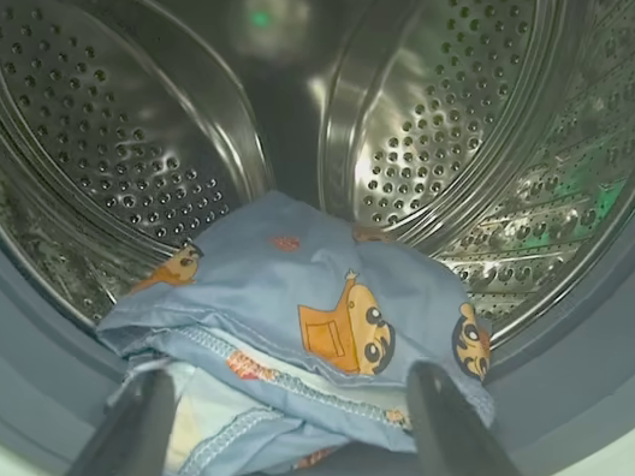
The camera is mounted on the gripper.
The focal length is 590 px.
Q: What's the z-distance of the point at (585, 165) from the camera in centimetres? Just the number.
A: 47.8
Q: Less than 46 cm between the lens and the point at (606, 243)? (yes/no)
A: Yes.
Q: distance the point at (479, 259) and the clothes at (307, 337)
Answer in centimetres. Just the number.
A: 32.5
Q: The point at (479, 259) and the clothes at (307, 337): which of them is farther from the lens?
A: point at (479, 259)
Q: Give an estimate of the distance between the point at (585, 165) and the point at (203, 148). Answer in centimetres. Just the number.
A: 32.1
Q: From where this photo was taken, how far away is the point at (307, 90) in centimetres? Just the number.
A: 51.4
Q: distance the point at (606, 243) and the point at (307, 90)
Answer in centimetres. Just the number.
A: 29.3
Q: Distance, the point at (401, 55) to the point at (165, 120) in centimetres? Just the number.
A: 21.1
